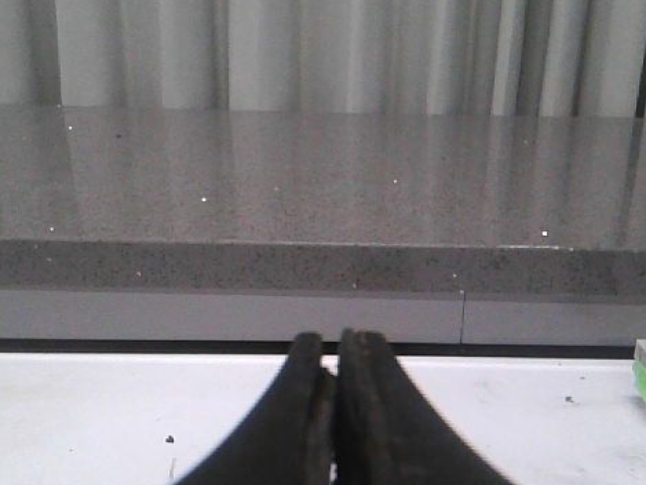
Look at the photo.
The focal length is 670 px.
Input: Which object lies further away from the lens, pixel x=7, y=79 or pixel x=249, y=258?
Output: pixel x=7, y=79
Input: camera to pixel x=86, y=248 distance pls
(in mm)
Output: 523 mm
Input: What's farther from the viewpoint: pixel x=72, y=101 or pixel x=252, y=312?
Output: pixel x=72, y=101
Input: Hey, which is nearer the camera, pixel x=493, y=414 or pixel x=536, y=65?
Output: pixel x=493, y=414
